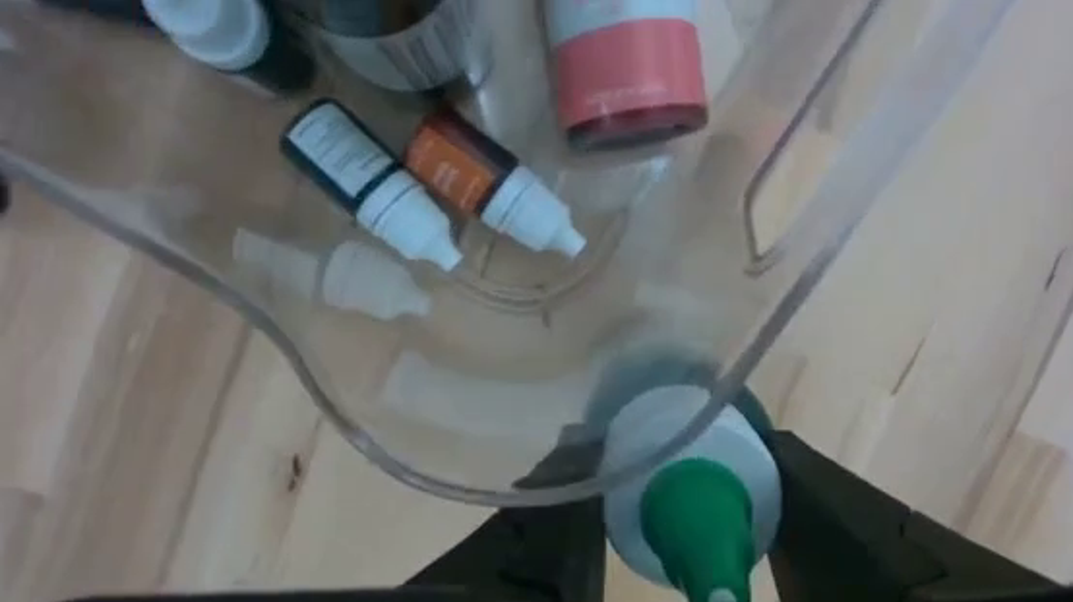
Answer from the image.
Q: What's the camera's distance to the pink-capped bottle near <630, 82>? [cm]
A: 13.5 centimetres
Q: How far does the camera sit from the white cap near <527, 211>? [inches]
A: 6.1 inches
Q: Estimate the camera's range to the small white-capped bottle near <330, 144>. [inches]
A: 5.6 inches
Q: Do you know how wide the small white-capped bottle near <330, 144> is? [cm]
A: 1.5 centimetres
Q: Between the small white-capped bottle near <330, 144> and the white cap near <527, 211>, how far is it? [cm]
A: 4.7 centimetres
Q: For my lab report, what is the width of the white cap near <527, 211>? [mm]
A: 15 millimetres
